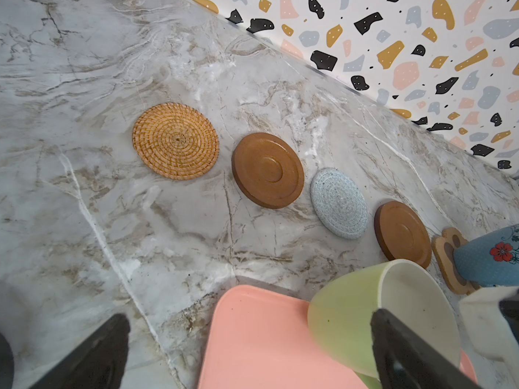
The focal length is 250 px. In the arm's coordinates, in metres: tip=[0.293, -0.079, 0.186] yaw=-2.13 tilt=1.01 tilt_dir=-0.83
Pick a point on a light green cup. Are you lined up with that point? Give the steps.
Light green cup: pixel (346, 317)
Where the gripper would land if lowered vertically: (175, 330)
Offset right in the image ≈ 0.120 m
Offset up in the image ≈ 0.008 m
Image right, in the arm's axes = (cos(yaw), sin(yaw)) = (cos(-2.13), sin(-2.13)) = (-0.531, -0.848)
Image up, in the arm's axes = (-sin(yaw), cos(yaw)) = (0.848, -0.531)
Move = offset right * image right + offset up * image up = 0.120 * (-0.531, -0.848) + 0.008 * (0.848, -0.531) = (-0.057, -0.106) m
Goal = tip + move = (0.293, -0.079) + (-0.057, -0.106) = (0.236, -0.185) m
Distance to move = sqrt((-0.057)^2 + (-0.106)^2) = 0.120 m
Lined up (within 0.02 m)? 0.120 >= 0.02, so no
